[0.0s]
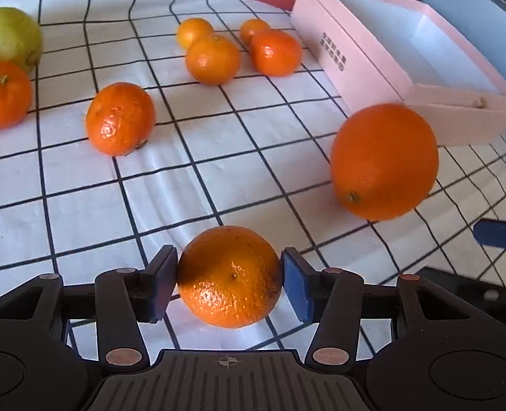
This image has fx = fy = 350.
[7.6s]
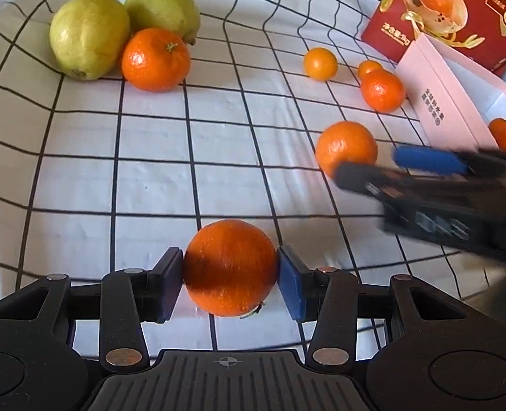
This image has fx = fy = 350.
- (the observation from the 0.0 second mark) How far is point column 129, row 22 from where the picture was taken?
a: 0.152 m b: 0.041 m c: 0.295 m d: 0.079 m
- c
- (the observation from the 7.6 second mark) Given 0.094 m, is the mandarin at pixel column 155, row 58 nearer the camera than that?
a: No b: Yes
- a
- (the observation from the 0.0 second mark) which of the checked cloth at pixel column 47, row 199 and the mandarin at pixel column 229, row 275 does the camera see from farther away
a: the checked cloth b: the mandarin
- a
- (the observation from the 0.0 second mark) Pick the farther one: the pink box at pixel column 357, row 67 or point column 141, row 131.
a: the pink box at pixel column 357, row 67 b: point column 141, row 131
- a
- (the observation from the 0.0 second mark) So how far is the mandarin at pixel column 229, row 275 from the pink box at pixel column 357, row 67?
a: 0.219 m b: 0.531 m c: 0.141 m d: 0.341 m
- a
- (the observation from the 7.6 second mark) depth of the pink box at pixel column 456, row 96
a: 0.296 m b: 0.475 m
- a
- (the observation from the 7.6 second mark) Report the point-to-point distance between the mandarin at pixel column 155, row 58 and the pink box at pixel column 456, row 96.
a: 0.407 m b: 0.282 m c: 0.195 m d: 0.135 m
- b
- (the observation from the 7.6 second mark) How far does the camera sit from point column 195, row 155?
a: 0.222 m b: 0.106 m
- a
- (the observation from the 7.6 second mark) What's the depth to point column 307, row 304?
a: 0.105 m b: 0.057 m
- a
